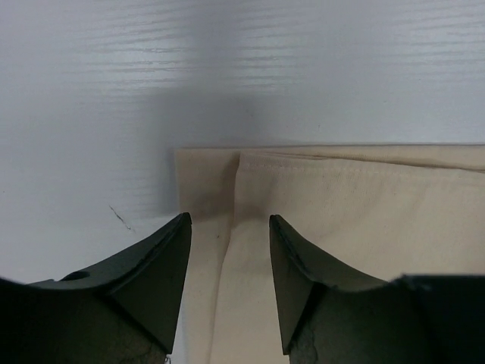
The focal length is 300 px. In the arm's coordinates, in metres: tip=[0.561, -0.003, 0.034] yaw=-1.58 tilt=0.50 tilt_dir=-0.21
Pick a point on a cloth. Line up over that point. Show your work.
Cloth: pixel (395, 211)
Spot straight below the gripper: (229, 206)
Error right in the image ≈ 0.096 m
Error up in the image ≈ -0.007 m
Image right, in the arm's axes = (cos(yaw), sin(yaw)) = (cos(-1.58), sin(-1.58)) = (-0.009, -1.000)
Image up, in the arm's axes = (-sin(yaw), cos(yaw)) = (1.000, -0.009)
Move = error right × image right + error up × image up = 0.096 × (-0.009, -1.000) + (-0.007) × (1.000, -0.009) = (-0.008, -0.096) m
Goal = tip + move = (0.561, -0.003) + (-0.008, -0.096) = (0.553, -0.099) m
Distance to move = √((-0.008)² + (-0.096)²) = 0.096 m
Lined up to begin with (within 0.02 m)? 0.096 ≥ 0.02, so no
